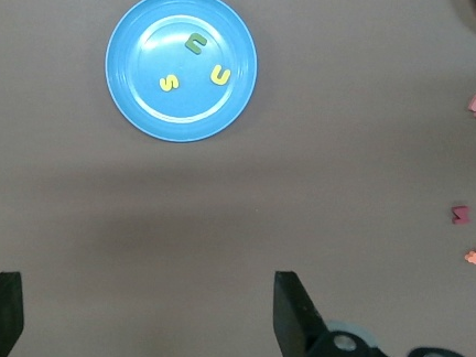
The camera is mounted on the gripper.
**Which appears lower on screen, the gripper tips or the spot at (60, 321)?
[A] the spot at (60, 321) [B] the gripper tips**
A

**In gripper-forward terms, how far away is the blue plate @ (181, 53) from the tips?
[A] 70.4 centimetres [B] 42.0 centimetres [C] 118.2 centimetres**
B

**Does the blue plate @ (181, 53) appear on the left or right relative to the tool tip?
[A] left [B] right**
B

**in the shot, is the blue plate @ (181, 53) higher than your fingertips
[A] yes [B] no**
A

